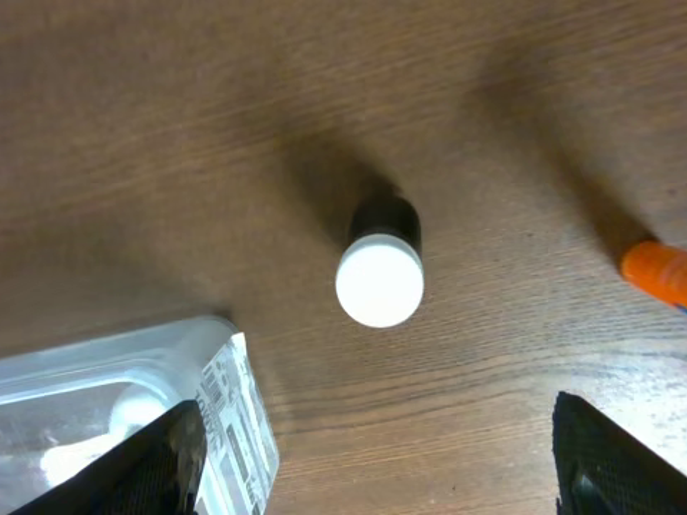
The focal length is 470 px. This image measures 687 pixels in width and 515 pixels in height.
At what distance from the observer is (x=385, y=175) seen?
25.8cm

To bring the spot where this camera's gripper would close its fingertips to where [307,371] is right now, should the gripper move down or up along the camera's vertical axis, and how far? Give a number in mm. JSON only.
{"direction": "down", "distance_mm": 36}

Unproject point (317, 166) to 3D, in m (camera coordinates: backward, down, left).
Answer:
(-0.261, -0.051, 0.014)

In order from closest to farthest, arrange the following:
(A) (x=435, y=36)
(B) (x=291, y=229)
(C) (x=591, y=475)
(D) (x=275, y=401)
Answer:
(C) (x=591, y=475), (A) (x=435, y=36), (B) (x=291, y=229), (D) (x=275, y=401)

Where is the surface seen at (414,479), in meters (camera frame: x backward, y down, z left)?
(-0.296, 0.143, -0.046)

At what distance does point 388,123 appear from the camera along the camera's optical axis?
0.829ft

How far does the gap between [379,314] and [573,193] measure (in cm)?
15.6

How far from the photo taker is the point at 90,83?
266 millimetres

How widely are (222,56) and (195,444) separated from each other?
22.2 centimetres

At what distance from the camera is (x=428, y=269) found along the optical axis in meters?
0.267

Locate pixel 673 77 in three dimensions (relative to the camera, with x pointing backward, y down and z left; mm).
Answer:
(-233, -94, -172)

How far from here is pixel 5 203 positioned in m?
0.286

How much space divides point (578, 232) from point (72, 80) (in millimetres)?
298

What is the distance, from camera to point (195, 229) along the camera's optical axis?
0.907ft

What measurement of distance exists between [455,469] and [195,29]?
303 millimetres

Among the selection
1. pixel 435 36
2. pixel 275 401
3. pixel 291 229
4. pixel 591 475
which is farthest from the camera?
pixel 275 401

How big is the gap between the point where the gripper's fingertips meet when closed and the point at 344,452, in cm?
22.1

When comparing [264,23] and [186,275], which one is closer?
[264,23]

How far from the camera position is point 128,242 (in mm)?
282

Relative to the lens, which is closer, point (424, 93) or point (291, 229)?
point (424, 93)

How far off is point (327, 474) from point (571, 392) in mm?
162

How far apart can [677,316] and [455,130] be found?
167 mm

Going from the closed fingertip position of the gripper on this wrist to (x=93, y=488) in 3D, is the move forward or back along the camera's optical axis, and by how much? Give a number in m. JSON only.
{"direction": "back", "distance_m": 0.033}

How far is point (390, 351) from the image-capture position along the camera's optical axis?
0.279 metres

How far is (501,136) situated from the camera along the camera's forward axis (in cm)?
24.8

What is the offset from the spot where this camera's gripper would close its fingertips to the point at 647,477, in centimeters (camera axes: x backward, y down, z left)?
(3.2, -0.4, -3.9)
